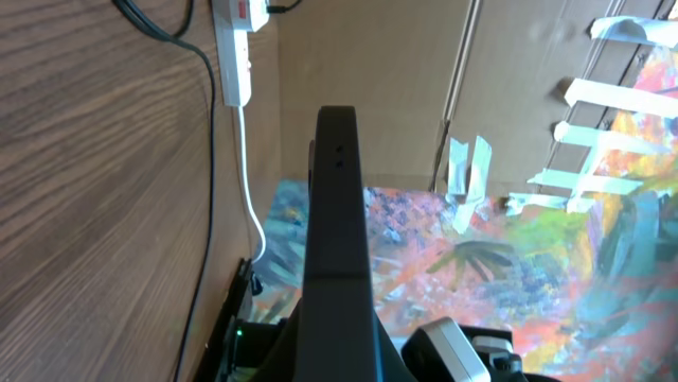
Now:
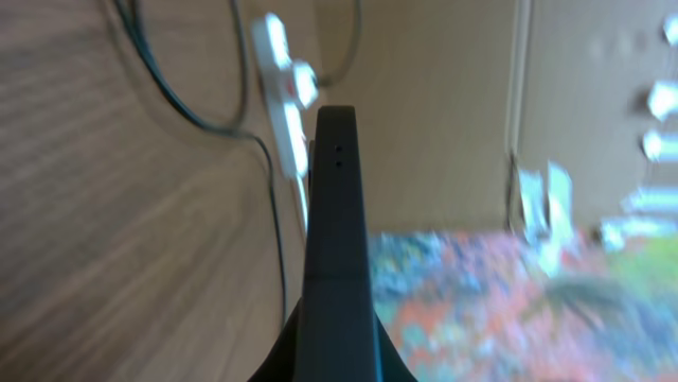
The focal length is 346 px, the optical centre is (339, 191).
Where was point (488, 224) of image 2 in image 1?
[416, 183]
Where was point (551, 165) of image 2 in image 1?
[478, 136]
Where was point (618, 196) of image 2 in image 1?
[526, 171]
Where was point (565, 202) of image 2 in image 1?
[484, 170]
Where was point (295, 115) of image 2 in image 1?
[243, 41]
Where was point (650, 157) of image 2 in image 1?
[556, 138]
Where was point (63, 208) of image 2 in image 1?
out of view
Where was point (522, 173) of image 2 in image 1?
[453, 140]
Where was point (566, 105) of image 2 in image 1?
[501, 81]
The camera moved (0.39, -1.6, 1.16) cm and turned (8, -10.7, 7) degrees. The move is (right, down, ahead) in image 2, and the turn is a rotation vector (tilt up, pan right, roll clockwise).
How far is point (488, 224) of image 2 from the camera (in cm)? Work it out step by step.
In image 1: (416, 183)
Lens distortion: small
With the camera's turn undone = (416, 183) rotated by (-8, 10.7, -7) degrees = (489, 218)
Parallax in y = 218 - 224 = -6 px, too small to triangulate
Depth by eye ≈ 91.7 cm
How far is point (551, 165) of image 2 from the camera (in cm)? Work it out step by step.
In image 1: (478, 136)
Lens distortion: small
With the camera's turn undone = (478, 136) rotated by (-8, 10.7, -7) degrees = (551, 160)
Parallax in y = 160 - 165 = -5 px, too small to triangulate
Depth by eye ≈ 83.6 cm
